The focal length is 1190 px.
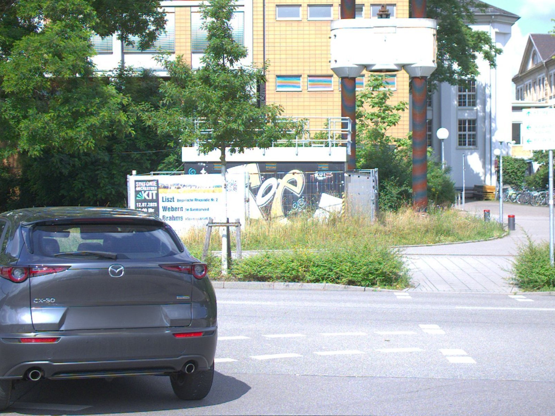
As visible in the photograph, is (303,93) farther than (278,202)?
Yes

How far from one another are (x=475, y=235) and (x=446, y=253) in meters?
4.74

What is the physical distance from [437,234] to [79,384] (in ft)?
82.1

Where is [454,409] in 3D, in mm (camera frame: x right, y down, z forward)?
(1343, 1519, 9011)

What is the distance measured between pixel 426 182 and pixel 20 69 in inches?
548

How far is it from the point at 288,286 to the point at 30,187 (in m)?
25.9

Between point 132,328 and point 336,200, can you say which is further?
point 336,200

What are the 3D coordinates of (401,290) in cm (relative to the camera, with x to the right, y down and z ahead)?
(230, 152, 2205)

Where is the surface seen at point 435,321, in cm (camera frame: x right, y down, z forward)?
(218, 155, 1641)

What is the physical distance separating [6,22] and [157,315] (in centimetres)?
2897

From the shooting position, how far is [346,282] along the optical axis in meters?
22.8

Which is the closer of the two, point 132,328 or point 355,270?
point 132,328

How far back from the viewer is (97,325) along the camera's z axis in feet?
27.1

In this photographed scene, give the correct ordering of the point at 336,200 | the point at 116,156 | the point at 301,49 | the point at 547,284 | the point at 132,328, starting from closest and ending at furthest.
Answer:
the point at 132,328
the point at 547,284
the point at 336,200
the point at 116,156
the point at 301,49

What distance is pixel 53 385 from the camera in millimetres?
8480

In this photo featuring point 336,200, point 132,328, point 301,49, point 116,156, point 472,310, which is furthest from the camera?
point 301,49

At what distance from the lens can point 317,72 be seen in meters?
61.3

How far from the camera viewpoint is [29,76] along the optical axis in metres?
34.8

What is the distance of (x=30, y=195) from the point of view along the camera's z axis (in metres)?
46.3

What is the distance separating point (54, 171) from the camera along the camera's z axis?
4195 cm

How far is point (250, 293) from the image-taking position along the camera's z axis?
21.5 metres

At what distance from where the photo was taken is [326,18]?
61244 mm

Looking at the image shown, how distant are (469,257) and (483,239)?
560cm
